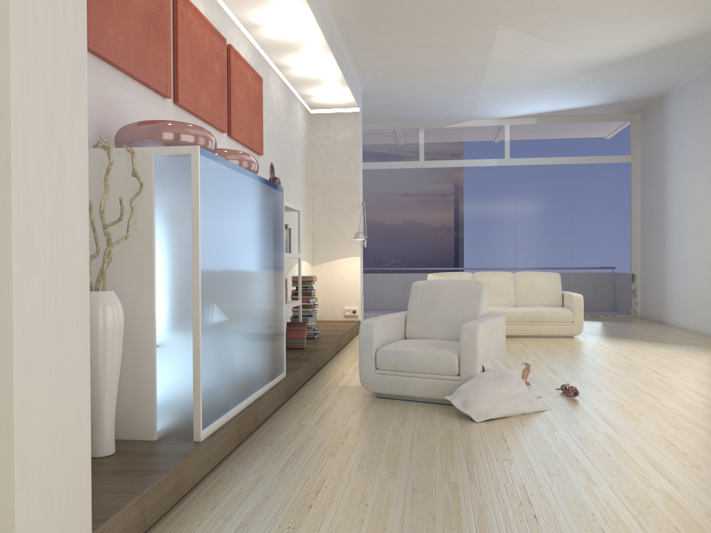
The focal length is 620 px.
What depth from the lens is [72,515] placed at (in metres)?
1.82

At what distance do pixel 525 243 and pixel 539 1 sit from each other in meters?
5.63

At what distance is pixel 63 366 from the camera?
1.78 metres

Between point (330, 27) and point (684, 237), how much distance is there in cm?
596

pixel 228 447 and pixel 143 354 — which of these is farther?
pixel 228 447

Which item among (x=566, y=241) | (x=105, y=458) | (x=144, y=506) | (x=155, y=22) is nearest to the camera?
(x=144, y=506)

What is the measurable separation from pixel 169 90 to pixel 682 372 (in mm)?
4887

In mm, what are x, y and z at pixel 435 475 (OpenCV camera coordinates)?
(378, 983, 2901)

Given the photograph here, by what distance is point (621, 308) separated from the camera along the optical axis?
1093 centimetres

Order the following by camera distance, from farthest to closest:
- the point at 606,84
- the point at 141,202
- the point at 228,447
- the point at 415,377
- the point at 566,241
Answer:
the point at 566,241 → the point at 606,84 → the point at 415,377 → the point at 228,447 → the point at 141,202

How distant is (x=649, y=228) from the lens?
1035cm

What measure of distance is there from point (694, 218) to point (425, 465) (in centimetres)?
722

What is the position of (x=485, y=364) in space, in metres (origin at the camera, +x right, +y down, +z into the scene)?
(0.91, 0.68, 4.32)

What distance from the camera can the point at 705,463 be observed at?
9.95 ft

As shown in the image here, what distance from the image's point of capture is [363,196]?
54.3 ft

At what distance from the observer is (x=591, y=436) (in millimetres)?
3525

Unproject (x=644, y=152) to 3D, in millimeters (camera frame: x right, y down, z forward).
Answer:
(4962, -1960, 10565)

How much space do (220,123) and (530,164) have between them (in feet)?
24.3

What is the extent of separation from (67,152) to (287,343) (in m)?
4.35

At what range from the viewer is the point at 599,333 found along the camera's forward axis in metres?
8.51

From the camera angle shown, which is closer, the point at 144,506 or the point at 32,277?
the point at 32,277

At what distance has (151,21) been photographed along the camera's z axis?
3.82 metres

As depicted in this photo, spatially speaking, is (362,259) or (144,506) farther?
(362,259)
